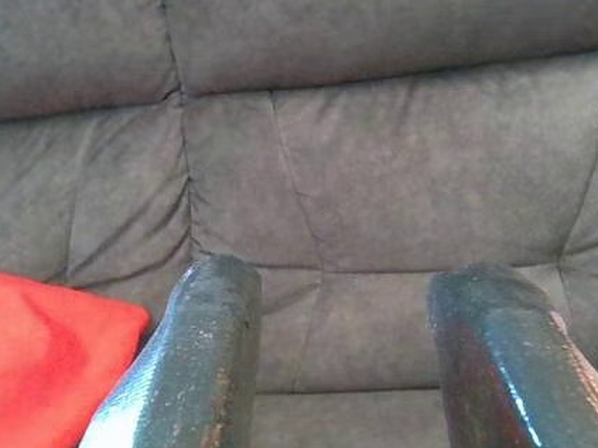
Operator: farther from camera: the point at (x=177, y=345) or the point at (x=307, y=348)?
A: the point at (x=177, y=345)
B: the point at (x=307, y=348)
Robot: B: the point at (x=307, y=348)
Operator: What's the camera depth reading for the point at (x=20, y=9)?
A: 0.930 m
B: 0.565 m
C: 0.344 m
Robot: B: 0.565 m
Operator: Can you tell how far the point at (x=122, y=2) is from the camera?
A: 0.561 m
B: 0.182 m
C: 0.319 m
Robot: A: 0.561 m
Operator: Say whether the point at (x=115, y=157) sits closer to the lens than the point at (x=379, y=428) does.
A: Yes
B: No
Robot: B: No
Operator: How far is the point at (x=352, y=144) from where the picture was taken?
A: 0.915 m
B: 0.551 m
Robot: B: 0.551 m
